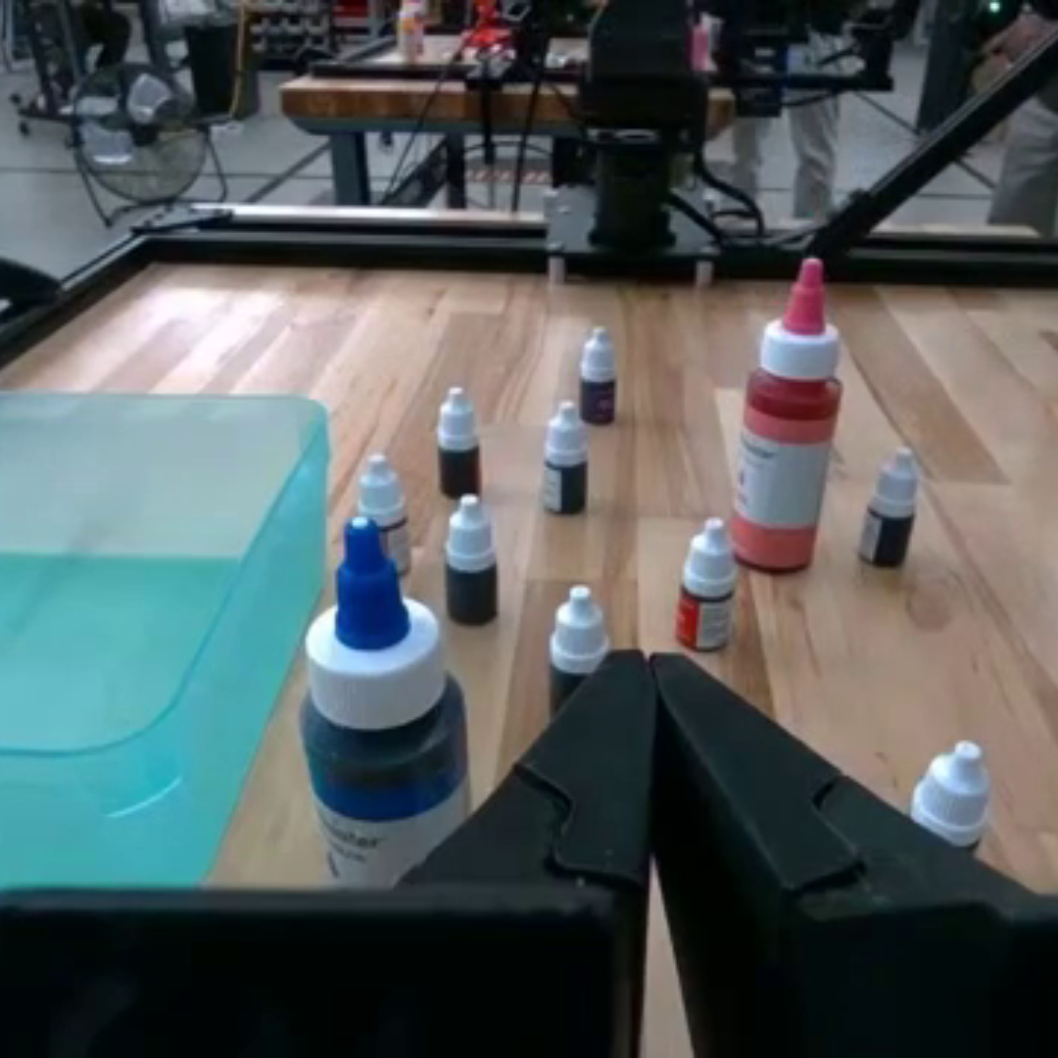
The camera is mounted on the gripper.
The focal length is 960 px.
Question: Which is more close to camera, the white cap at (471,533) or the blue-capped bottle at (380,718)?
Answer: The blue-capped bottle is nearer.

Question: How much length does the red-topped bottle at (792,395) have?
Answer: Roughly 0.120 m.

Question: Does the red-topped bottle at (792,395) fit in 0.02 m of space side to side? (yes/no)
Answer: no

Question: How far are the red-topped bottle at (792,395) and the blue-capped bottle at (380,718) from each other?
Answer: ~0.216 m

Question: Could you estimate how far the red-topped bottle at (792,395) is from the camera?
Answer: The red-topped bottle at (792,395) sits about 0.344 m away.

